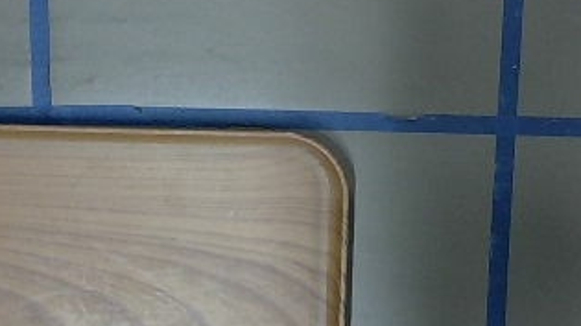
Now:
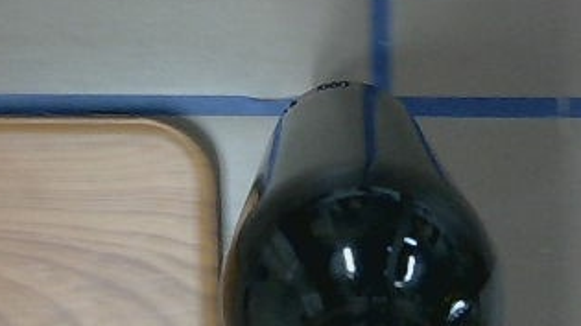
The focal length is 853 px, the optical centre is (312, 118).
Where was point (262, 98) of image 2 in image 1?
[396, 115]
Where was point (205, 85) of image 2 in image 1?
[341, 103]
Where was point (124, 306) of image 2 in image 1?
[253, 310]
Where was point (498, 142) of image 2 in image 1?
out of view
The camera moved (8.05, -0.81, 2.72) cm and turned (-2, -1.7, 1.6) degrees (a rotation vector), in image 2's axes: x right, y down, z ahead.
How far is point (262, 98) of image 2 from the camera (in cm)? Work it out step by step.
In image 1: (396, 115)
Lens distortion: small
Corrected for the turn = (396, 115) rotated by (2, 1.7, -1.6) degrees = (421, 82)
Disparity in x = 421 - 262 = 159 px
Pixels from centre = 421 - 312 = 109 px
Depth = (focal length × move right - pixels from centre × move ahead) / disparity = (853 × 8.05 - 109 × 2.72) / 159 = (6866.65 - 296.48) / 159 = 6570.17 / 159 = 41.3 cm
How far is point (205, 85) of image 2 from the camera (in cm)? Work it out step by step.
In image 1: (341, 103)
Lens distortion: small
Corrected for the turn = (341, 103) rotated by (2, 1.7, -1.6) degrees = (366, 72)
Disparity in x = 366 - 205 = 161 px
Pixels from centre = 366 - 312 = 54 px
Depth = (focal length × move right - pixels from centre × move ahead) / disparity = (853 × 8.05 - 54 × 2.72) / 161 = (6866.65 - 146.88) / 161 = 6719.77 / 161 = 41.7 cm
